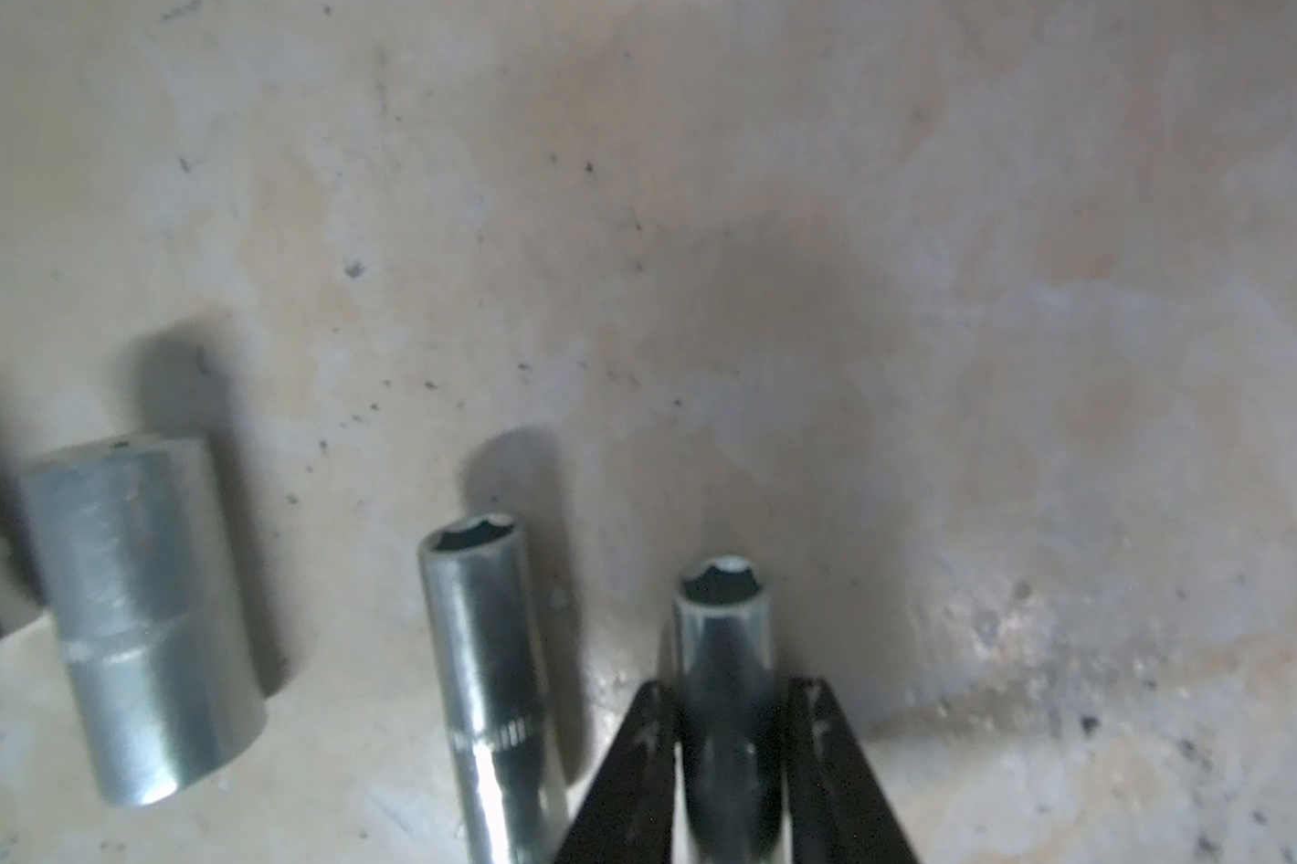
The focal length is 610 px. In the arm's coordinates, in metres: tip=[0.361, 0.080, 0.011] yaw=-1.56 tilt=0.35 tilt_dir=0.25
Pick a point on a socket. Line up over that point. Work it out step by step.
Socket: at (725, 637)
Spot straight below the gripper: (713, 716)
Error right in the picture ≈ 0.002 m
Error up in the picture ≈ 0.018 m
Picture right, in the arm's axes = (cos(yaw), sin(yaw)) = (cos(-1.56), sin(-1.56)) = (0.011, -1.000)
Picture up, in the arm's axes = (-sin(yaw), cos(yaw)) = (1.000, 0.011)
Move = error right × picture right + error up × picture up = 0.002 × (0.011, -1.000) + 0.018 × (1.000, 0.011) = (0.018, -0.002) m
New position = tip + move = (0.361, 0.080) + (0.018, -0.002) = (0.379, 0.078) m
Length of the move = √(0.018² + (-0.002)²) = 0.018 m
Already lined up (within 0.02 m)? 0.018 < 0.02, so yes
